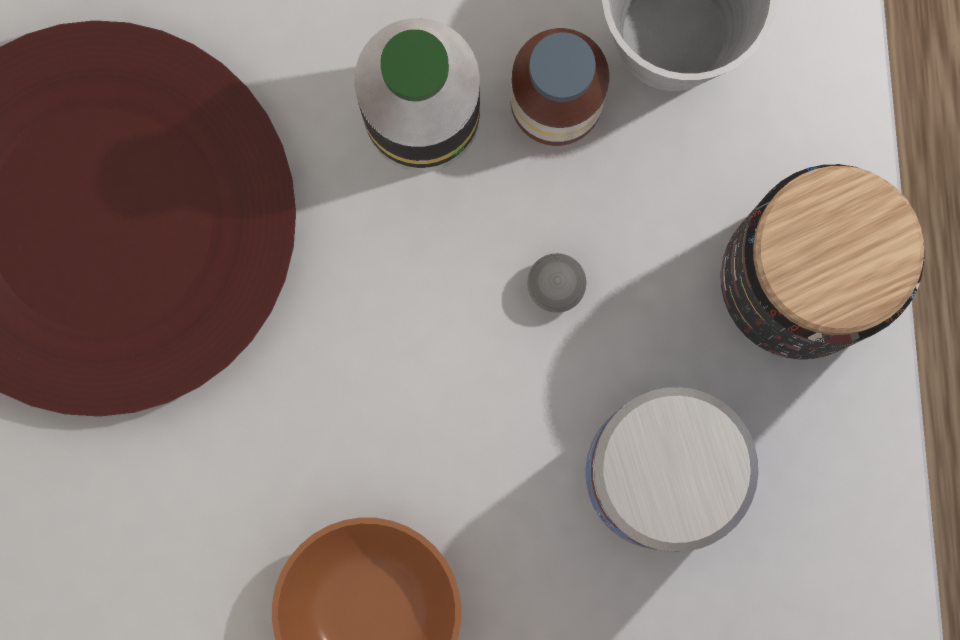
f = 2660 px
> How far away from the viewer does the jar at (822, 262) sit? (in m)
about 1.2 m
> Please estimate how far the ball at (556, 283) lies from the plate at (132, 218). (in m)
about 0.2 m
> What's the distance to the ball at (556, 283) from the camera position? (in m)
about 1.3 m
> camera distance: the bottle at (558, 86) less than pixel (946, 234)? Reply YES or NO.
YES
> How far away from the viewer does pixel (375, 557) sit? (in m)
about 1.3 m
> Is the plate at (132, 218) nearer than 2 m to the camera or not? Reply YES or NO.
YES
